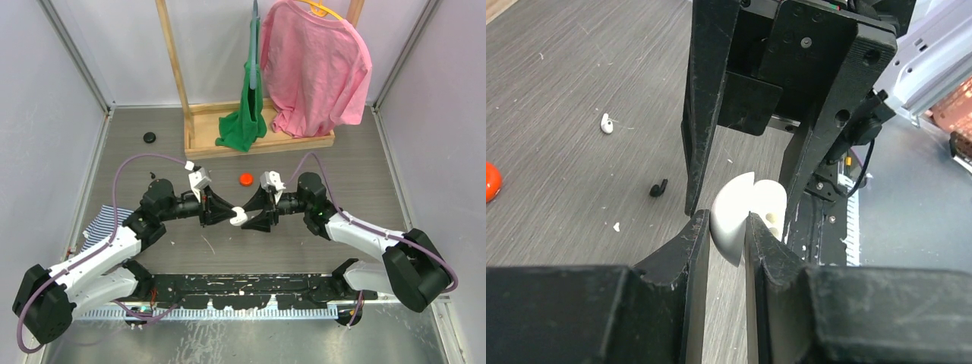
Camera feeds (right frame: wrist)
[INFO] the earbud at (605, 123) ahead of fingertips along the tool axis: 8.6 inches.
[INFO] the earbud at (605, 123) horizontal side vs hand: Left.
